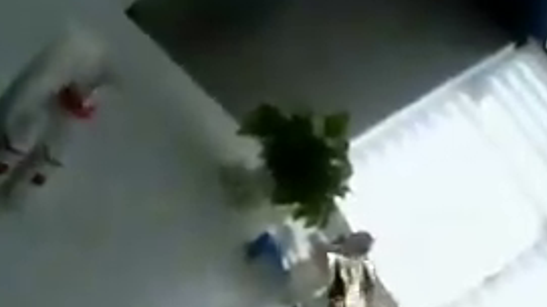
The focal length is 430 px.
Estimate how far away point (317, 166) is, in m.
1.240
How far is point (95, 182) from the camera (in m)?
0.540
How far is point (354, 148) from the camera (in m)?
2.682
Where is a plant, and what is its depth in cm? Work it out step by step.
Location: (303, 150)
Opposite edges: (290, 204), (300, 112)
Apparent span = √((300 − 290)² + (204 − 112)²) = 93 px
Actual span ≈ 27.3 cm
Depth = focal length × actual span / apparent span = 430 × 27.3 / 93 = 126.2 cm
